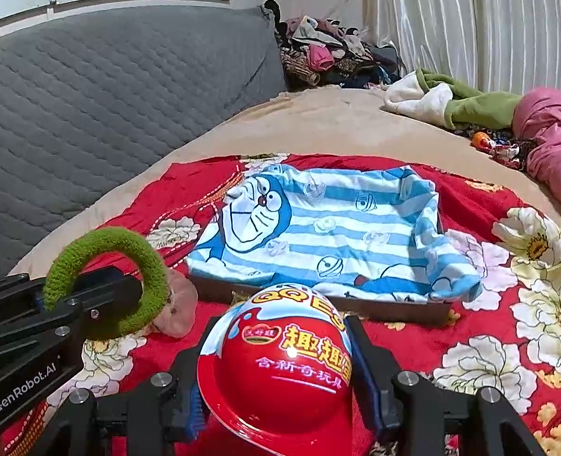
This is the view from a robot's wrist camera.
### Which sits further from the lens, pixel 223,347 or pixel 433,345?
pixel 433,345

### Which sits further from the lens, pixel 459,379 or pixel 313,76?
pixel 313,76

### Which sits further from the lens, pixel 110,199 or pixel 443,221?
pixel 110,199

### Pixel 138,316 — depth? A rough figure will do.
15 centimetres

